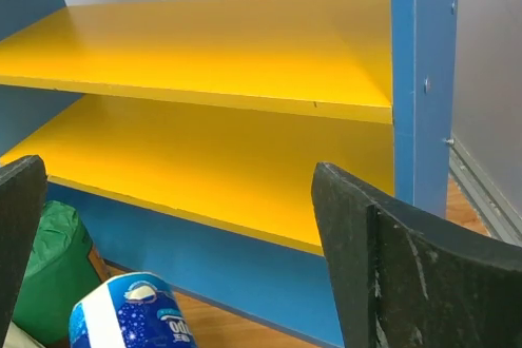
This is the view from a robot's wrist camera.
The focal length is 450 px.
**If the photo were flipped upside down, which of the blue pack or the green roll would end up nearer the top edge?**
the blue pack

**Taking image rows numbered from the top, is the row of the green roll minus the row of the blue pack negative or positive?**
negative

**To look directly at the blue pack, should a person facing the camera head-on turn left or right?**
right

